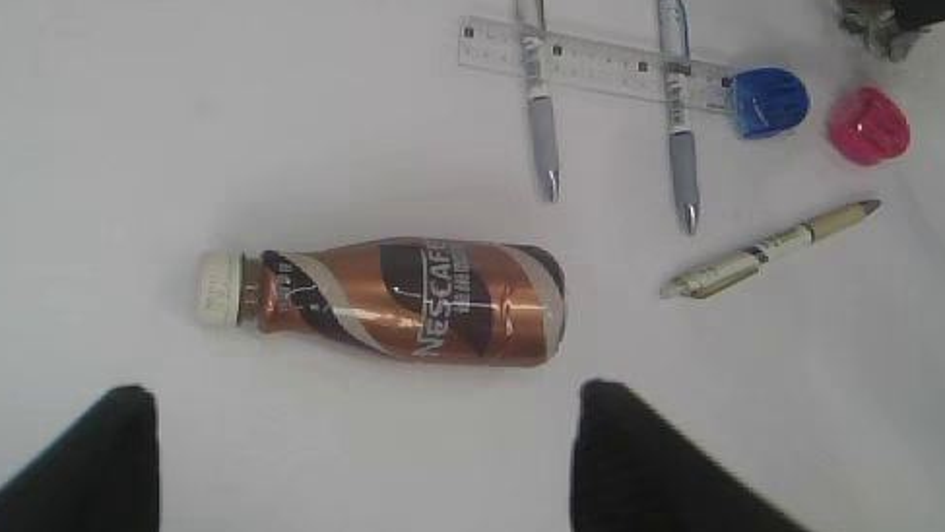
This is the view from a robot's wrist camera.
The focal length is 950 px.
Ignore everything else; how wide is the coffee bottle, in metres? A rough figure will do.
0.05 m

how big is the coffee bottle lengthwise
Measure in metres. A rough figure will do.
0.16 m

